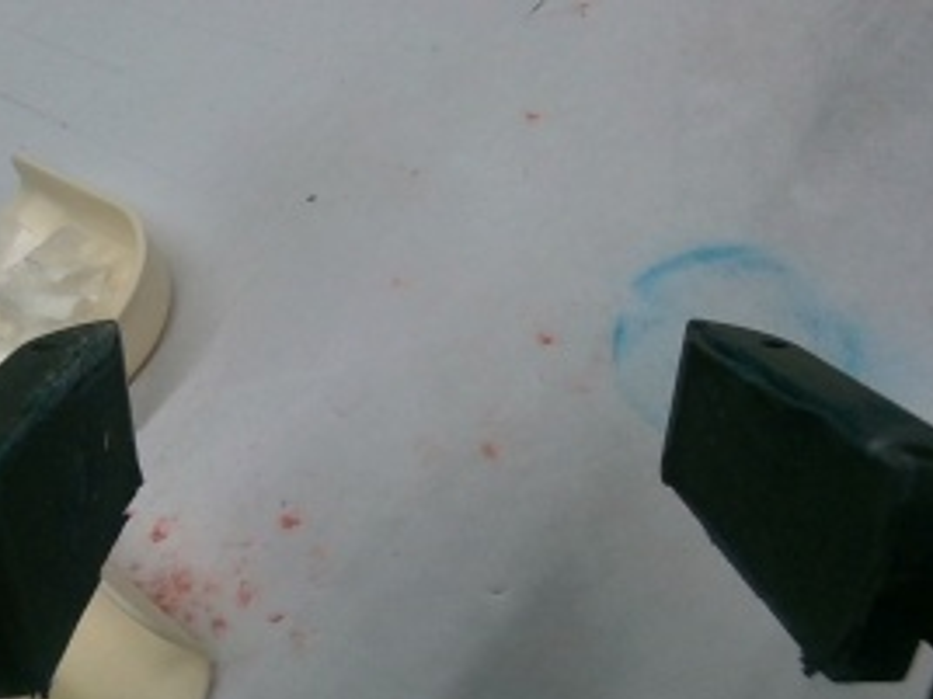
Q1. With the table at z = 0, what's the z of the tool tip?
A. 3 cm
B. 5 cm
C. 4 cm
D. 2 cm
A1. B

